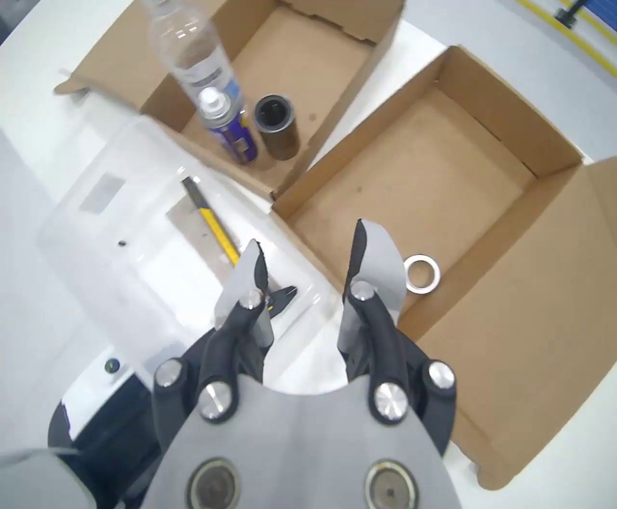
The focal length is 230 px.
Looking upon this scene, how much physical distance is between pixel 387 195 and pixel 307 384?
0.28m

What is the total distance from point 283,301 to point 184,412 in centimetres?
24.3

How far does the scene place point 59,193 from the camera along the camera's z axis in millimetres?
355

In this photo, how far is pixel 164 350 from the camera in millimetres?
274

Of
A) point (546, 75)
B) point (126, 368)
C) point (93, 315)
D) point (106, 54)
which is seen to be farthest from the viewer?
point (546, 75)

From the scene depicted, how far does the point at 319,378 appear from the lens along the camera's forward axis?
0.30 metres

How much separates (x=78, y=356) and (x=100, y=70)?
1.39 metres

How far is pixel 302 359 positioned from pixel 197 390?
269mm

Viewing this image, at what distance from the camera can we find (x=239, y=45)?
0.35m

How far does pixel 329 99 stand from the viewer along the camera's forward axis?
0.34 metres

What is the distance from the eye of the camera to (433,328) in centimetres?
23.5

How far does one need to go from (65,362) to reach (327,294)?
63.98 inches

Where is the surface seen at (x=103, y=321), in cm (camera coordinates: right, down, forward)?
(-21.9, 8.2, 23.3)

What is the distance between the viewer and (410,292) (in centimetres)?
30.2

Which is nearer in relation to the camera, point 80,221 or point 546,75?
point 80,221

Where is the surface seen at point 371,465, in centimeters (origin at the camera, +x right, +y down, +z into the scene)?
(1.4, 4.8, 4.8)

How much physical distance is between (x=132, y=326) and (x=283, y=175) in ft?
0.89

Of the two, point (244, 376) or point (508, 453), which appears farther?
point (508, 453)

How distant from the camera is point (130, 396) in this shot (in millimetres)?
724

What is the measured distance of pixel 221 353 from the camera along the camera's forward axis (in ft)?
0.23

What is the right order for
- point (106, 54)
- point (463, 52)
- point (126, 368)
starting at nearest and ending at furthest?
1. point (463, 52)
2. point (106, 54)
3. point (126, 368)

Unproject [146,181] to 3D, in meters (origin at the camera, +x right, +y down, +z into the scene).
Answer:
(-0.230, -0.090, 0.319)
